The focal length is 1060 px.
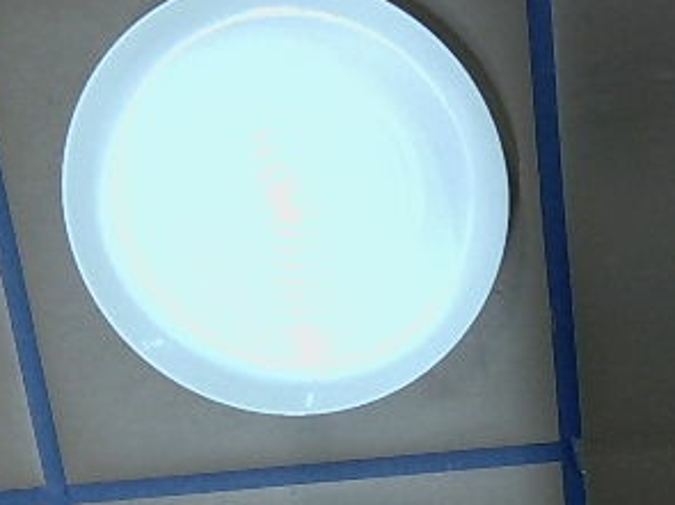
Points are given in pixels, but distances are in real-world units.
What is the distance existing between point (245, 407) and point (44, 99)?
0.158 m

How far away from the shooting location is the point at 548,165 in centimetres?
44.4

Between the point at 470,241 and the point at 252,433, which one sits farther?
the point at 252,433

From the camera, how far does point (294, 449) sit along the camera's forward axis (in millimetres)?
489

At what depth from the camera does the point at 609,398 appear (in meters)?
0.464

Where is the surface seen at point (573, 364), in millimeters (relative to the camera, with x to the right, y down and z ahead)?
(105, 50, 462)

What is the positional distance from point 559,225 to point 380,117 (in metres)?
0.089

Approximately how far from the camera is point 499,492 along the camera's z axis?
0.481 metres

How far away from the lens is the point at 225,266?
46.9 cm

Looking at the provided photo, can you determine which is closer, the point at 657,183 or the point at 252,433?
the point at 657,183

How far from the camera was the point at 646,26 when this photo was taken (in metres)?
0.425

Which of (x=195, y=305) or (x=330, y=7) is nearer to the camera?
(x=330, y=7)

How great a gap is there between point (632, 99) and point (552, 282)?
0.279 feet

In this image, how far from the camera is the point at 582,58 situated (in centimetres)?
43.2

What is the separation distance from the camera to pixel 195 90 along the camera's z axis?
45.3 centimetres

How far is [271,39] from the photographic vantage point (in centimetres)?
44.3

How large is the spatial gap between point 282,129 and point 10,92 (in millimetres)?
117

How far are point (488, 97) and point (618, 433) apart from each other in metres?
0.162

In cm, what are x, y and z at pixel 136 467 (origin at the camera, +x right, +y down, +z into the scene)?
(-9.3, 10.0, 50.2)

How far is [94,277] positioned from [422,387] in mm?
150

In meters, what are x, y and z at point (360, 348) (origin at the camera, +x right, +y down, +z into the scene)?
(0.010, 0.043, 0.470)
